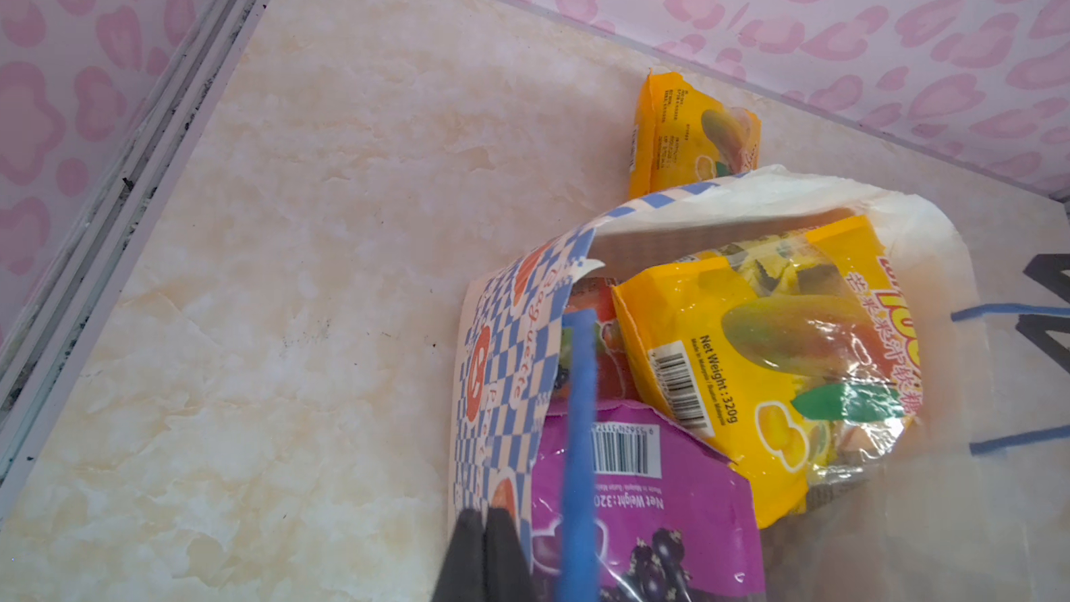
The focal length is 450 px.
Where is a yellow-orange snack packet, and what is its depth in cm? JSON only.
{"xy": [693, 136], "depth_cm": 45.3}
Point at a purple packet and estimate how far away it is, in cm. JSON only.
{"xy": [679, 550], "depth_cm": 21.2}
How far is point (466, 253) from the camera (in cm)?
45.0
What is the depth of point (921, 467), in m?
0.218
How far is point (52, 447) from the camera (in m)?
0.337
